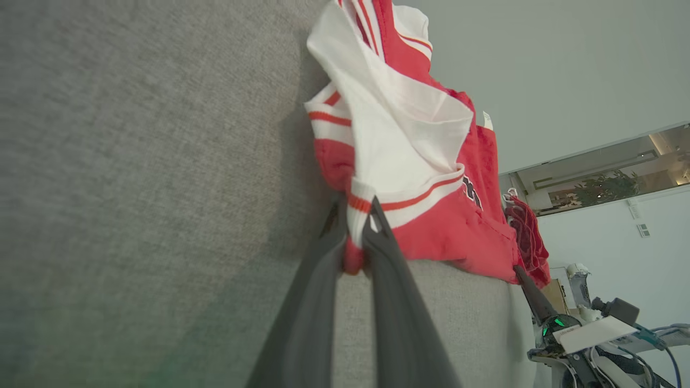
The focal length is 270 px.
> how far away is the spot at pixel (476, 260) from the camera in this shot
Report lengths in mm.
Approx. 237 millimeters
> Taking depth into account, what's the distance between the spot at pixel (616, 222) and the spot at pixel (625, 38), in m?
Approx. 3.057 meters
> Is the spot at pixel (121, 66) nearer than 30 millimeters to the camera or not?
No
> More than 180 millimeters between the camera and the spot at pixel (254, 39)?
No
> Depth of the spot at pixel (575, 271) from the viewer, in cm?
Approx. 257.2 centimeters
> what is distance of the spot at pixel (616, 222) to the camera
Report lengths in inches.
Approx. 105.1 inches
